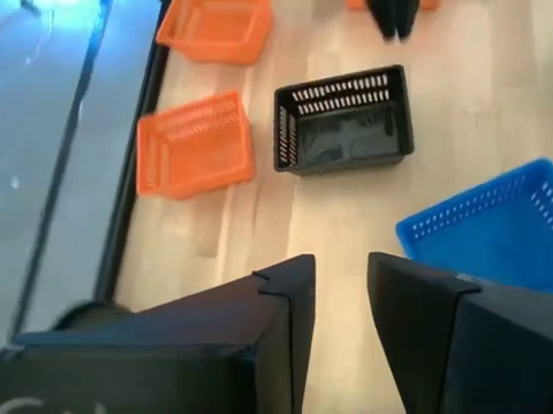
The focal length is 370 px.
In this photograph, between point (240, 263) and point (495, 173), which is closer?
point (495, 173)

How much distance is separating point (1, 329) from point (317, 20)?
202.1 centimetres

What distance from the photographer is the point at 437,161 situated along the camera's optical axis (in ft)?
1.41

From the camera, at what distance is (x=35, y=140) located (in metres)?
2.14

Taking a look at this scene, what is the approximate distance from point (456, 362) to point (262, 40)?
1.892ft

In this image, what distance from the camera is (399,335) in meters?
0.08

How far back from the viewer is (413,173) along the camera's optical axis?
43.4 cm

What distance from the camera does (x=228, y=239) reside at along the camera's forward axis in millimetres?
489

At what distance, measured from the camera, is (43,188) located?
2010 mm

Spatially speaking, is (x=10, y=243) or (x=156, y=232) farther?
(x=10, y=243)

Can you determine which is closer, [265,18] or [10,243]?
[265,18]

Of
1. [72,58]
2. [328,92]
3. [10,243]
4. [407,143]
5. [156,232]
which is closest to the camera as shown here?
[407,143]

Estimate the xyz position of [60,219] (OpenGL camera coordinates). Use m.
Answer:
(-1.053, -0.060, -1.893)

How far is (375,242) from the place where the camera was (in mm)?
424

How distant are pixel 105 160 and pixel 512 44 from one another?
185.5 centimetres

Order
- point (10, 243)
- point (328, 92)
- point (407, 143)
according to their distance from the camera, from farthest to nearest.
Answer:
point (10, 243), point (328, 92), point (407, 143)

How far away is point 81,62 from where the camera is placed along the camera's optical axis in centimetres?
220.8

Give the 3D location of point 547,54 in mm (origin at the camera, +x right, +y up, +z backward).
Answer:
(326, 184, -422)

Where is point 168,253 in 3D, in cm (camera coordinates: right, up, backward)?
(-14.4, -6.3, -51.4)

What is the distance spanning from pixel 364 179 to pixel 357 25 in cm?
23.9

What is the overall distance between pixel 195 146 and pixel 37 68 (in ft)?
7.64

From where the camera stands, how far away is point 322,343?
0.41 meters

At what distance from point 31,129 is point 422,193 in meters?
2.36
